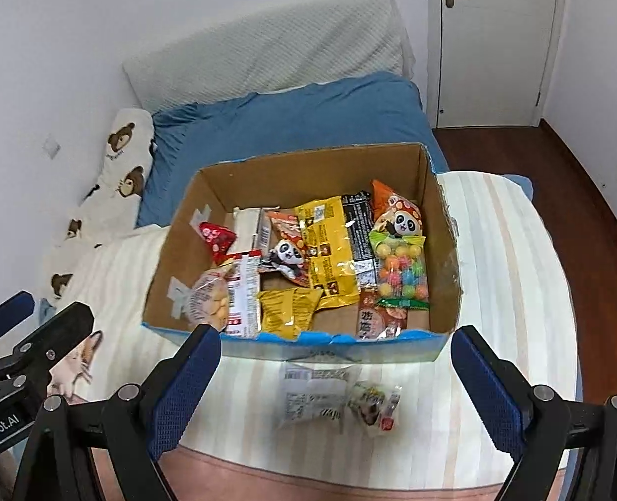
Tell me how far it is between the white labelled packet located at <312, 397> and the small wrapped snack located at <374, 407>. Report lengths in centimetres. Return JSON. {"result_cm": 7.9}
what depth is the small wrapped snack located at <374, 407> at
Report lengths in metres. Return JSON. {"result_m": 0.332}
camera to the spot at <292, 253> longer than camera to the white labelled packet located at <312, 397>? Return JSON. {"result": true}
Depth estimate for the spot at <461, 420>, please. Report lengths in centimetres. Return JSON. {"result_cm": 29.3}
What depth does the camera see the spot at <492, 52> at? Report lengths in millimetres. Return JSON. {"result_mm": 1468}
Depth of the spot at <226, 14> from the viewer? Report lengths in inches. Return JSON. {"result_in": 50.5}
